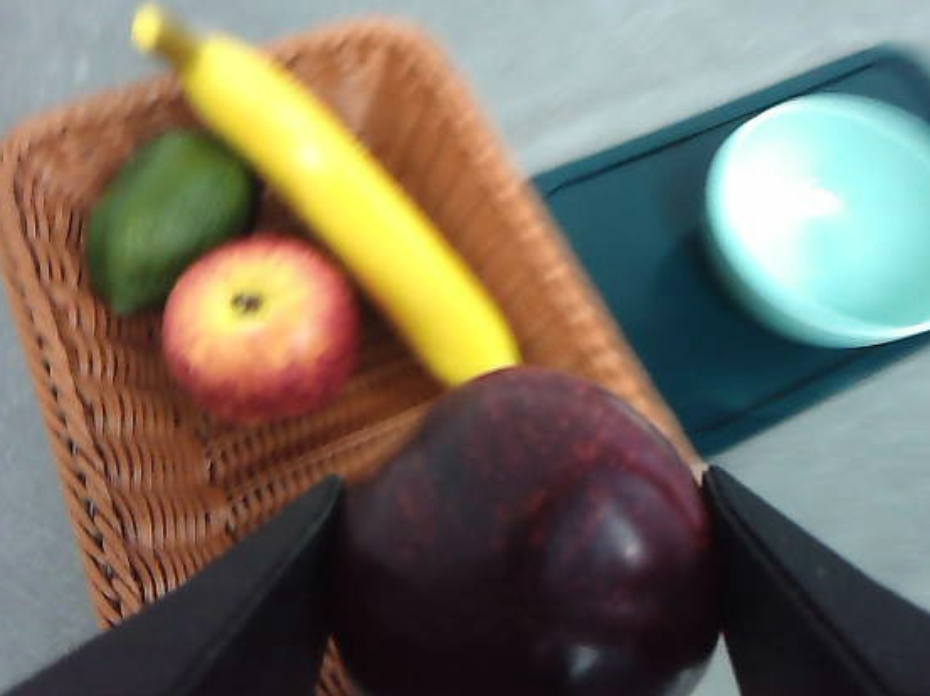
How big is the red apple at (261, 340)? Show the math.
Real size ≈ 6.7 cm
Opposite edges: (243, 239), (276, 417)
Size in pixels = √((276 - 243)² + (417 - 239)²) = 181 px
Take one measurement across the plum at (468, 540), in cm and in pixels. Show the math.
Real size ≈ 5.0 cm
Opposite edges: (337, 540), (708, 540)
Size in pixels = 708 - 337 = 371 px
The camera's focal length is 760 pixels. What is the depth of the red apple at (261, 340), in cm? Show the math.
Distance from the camera = focal length × real size / size in pixels = 760 × 6.7 / 181 = 28.1 cm
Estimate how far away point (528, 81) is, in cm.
42.2
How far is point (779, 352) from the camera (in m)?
0.365
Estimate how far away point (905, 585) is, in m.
0.325
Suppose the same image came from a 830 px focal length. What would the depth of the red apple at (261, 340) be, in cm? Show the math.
Distance from the camera = focal length × real size / size in pixels = 830 × 6.7 / 181 = 30.7 cm
